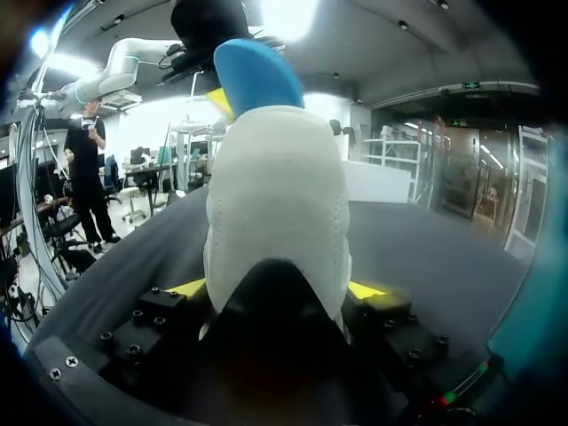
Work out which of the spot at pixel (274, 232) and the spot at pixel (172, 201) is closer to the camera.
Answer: That would be the spot at pixel (274, 232).
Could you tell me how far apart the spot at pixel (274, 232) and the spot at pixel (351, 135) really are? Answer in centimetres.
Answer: roughly 535.3 cm
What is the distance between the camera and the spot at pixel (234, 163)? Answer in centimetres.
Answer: Close to 7.3 cm.
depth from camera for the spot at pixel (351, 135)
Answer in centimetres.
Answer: Its depth is about 451.2 cm.
